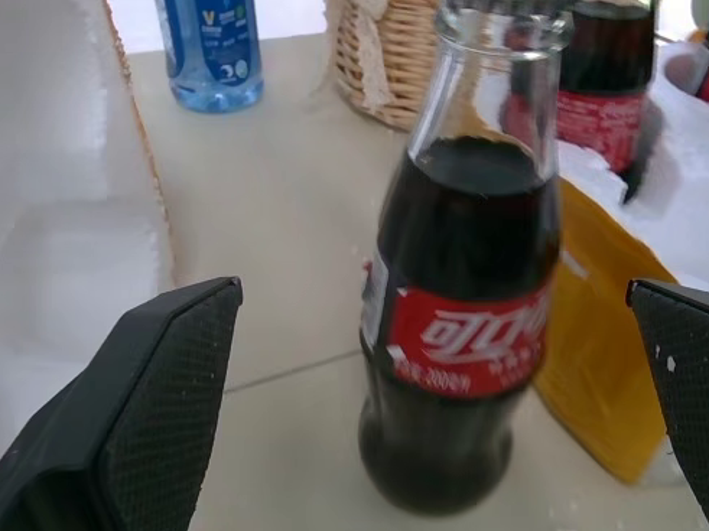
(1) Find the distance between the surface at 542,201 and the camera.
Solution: Approximately 14.0 centimeters
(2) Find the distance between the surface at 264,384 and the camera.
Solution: Approximately 25.2 centimeters
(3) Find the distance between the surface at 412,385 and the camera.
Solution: Approximately 16.5 centimeters
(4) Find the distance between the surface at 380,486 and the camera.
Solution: Approximately 21.3 centimeters
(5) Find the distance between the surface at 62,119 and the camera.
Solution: Approximately 19.8 centimeters
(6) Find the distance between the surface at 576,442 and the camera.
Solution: Approximately 22.8 centimeters
